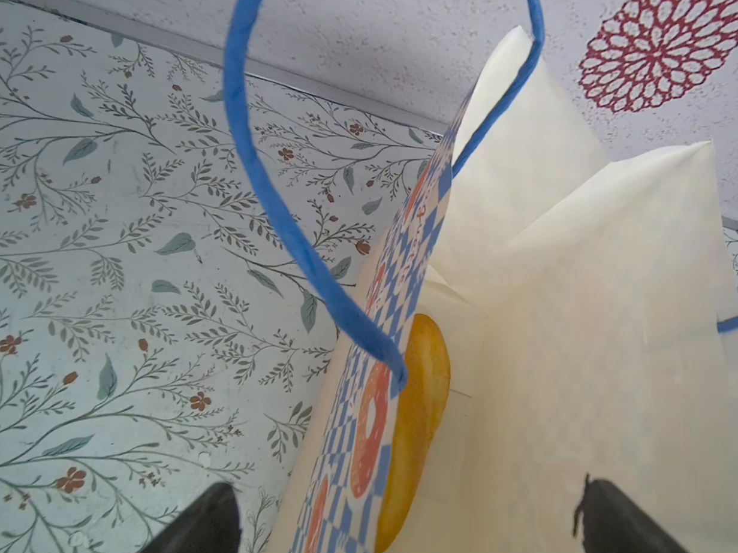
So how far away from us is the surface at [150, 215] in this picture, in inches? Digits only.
15.5
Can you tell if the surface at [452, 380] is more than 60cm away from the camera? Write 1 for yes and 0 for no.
0
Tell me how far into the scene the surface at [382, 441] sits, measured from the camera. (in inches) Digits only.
4.5
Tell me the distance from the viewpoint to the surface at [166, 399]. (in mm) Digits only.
345
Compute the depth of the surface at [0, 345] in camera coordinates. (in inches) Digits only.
13.1
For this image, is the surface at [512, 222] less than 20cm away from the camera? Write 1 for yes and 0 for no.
0
